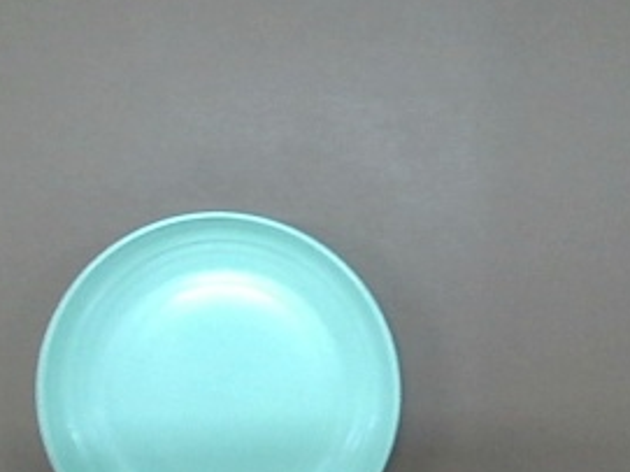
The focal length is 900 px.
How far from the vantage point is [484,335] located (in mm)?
512

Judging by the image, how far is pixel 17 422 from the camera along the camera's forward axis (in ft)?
1.661

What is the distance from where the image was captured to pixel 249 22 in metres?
0.517

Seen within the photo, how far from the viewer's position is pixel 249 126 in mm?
515

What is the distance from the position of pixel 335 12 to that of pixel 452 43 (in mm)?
67

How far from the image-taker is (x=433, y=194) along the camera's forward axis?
1.690 feet

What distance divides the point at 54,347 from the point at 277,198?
14.9 centimetres

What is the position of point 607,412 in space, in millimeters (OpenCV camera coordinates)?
(166, 101, 510)

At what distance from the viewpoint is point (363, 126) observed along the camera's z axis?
516mm

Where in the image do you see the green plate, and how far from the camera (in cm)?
(219,391), 50.4 cm

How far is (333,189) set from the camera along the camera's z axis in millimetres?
514

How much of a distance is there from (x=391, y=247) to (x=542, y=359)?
0.349 ft

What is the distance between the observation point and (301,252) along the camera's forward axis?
0.493 m

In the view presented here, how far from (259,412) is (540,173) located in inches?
8.17

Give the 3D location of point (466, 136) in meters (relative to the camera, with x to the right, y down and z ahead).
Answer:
(0.084, -0.055, 0.516)
